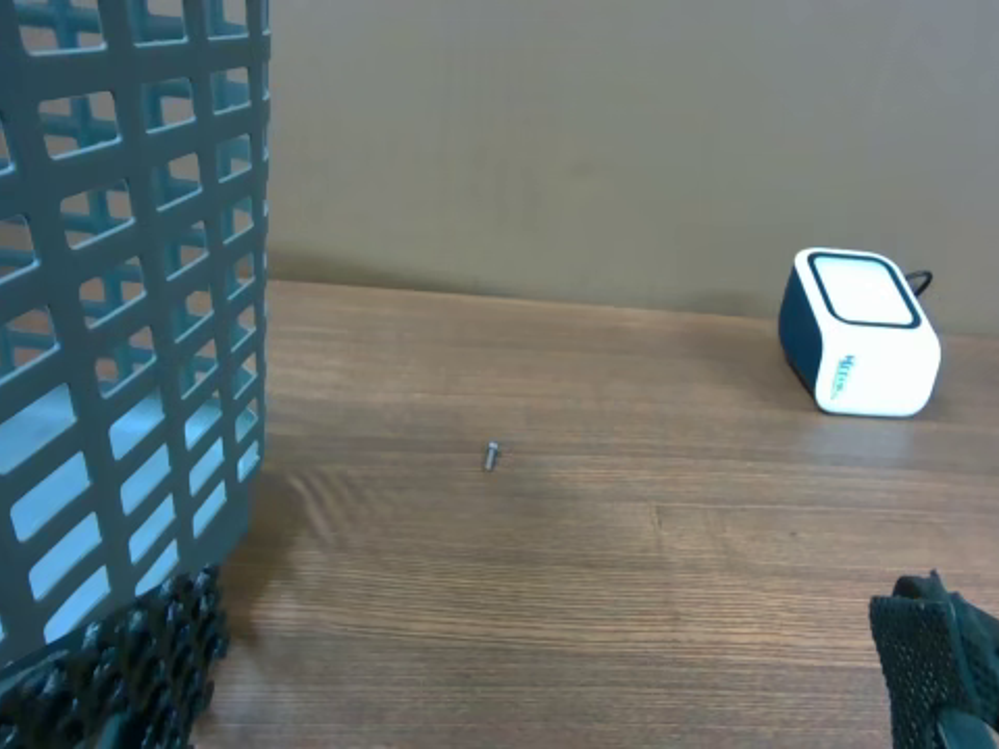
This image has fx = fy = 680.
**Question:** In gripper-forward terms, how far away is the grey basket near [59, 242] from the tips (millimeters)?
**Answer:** around 89 mm

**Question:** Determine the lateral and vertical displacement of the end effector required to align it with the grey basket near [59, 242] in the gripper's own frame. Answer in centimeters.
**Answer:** left by 11.8 cm, then up by 3.0 cm

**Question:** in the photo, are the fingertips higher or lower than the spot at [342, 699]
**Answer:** higher

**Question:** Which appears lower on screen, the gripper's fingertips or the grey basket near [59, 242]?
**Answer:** the gripper's fingertips

